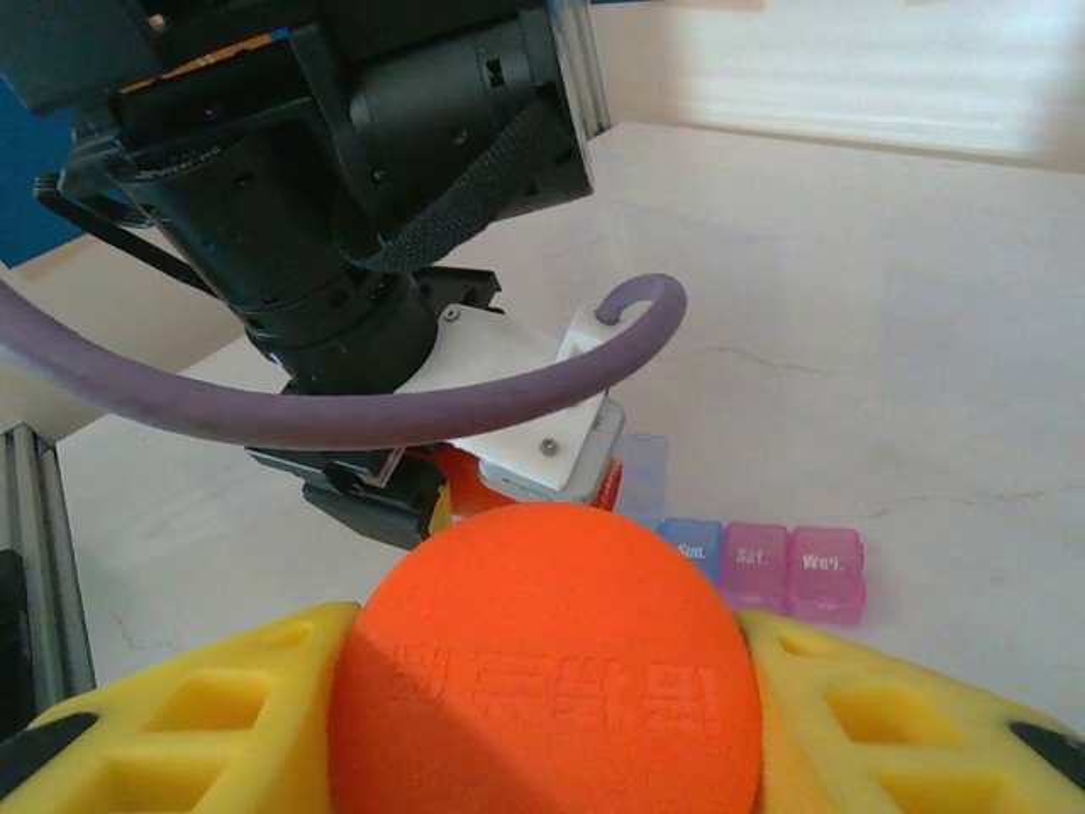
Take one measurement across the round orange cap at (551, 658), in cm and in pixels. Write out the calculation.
True size ≈ 4.7 cm
Edges: (341, 658), (748, 658)
Size in pixels = 748 - 341 = 407 px
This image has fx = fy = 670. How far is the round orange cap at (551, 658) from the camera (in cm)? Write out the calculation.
Depth = focal length × true size / size in pixels = 670 × 4.7 / 407 = 7.7 cm
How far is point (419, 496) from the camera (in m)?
0.25
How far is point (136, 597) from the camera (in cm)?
40.7
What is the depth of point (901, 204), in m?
0.51
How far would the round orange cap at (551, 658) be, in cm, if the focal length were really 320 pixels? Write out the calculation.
Depth = focal length × true size / size in pixels = 320 × 4.7 / 407 = 3.7 cm
